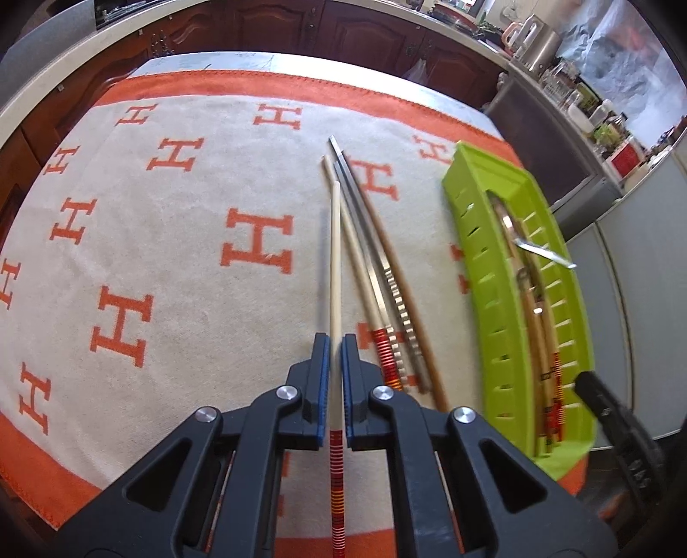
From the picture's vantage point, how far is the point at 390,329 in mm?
161

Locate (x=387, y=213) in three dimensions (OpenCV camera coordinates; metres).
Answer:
(0.040, -0.044, 0.204)

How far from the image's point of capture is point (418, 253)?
0.637 feet

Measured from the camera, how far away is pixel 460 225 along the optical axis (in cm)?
21.2

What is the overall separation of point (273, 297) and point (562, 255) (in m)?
0.264

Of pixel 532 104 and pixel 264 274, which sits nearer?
pixel 264 274

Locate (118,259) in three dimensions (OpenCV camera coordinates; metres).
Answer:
(-0.150, -0.007, 0.136)

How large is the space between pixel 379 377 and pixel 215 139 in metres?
0.228

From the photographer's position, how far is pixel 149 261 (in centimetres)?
14.2

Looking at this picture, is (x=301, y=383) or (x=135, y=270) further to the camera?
(x=135, y=270)

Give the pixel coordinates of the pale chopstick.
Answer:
(335, 266)

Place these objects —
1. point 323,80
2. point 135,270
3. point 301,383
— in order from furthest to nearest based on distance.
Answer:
point 323,80 → point 135,270 → point 301,383

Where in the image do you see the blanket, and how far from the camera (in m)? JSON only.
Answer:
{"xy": [172, 258], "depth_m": 0.148}

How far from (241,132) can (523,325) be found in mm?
272

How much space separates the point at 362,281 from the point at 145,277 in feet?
0.470

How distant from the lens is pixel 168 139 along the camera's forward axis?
189 millimetres

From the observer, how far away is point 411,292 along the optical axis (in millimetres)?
178

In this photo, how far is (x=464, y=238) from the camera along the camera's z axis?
20.4 centimetres

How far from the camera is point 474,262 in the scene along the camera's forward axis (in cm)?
19.1
